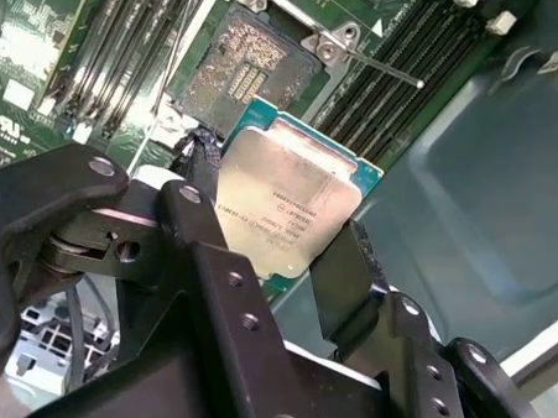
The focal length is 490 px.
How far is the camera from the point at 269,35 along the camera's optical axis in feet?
0.778

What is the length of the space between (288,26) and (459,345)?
0.172 metres

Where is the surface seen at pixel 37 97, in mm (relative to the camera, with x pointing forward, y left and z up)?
(244, 124, 58)

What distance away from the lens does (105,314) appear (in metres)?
0.333

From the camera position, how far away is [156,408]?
0.212ft

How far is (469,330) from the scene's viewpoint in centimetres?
17.3

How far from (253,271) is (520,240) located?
0.398 ft

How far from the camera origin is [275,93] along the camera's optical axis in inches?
9.87

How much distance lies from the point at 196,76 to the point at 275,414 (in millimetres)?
206

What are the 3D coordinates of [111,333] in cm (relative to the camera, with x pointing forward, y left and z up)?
(33.5, 11.8, -8.8)

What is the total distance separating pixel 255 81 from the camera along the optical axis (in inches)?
9.76

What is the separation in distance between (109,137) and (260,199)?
0.448 feet

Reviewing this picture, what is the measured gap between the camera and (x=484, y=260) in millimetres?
186

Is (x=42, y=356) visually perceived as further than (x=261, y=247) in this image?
Yes

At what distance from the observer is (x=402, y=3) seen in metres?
0.237

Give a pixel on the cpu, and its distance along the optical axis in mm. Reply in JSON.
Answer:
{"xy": [288, 199], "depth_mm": 150}

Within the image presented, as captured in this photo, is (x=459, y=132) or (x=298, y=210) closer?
(x=298, y=210)

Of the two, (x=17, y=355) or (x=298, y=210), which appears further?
(x=17, y=355)
